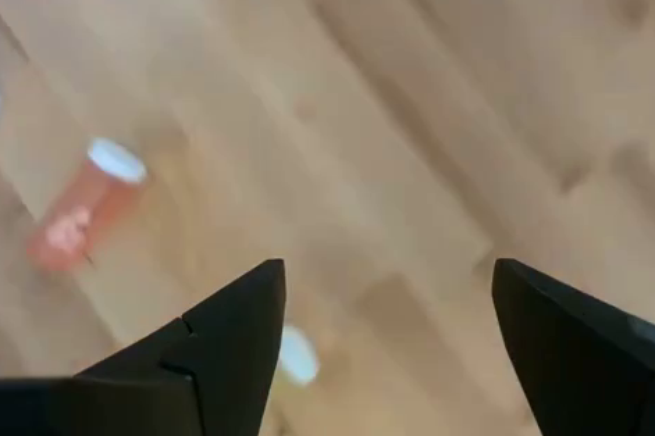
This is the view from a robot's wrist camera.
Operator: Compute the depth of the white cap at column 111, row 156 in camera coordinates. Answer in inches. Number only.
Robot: 8.1
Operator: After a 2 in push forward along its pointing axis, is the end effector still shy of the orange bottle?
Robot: Yep.
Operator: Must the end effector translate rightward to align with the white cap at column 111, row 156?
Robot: Nope.
